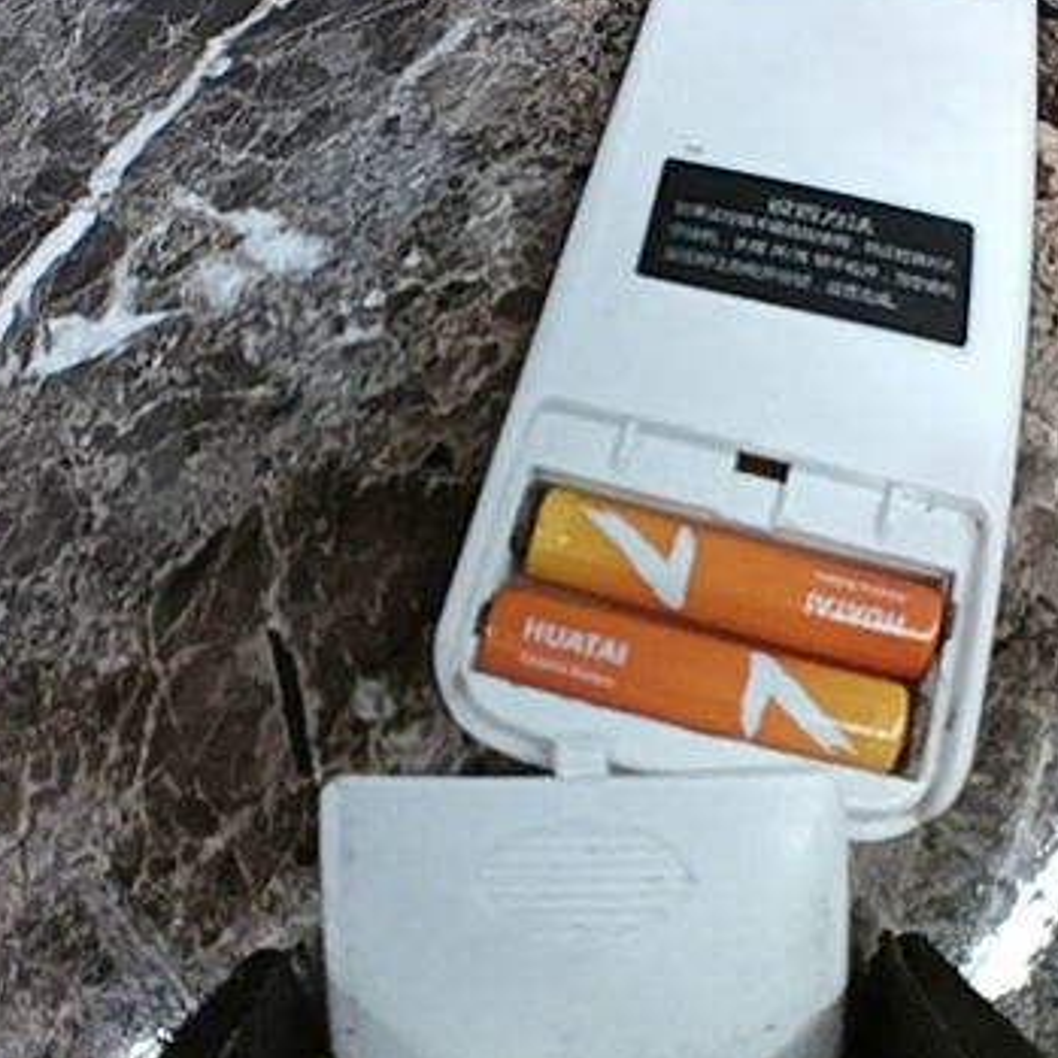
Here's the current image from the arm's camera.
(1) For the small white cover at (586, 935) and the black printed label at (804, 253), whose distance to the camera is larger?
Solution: black printed label
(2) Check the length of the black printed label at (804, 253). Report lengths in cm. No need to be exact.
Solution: 4
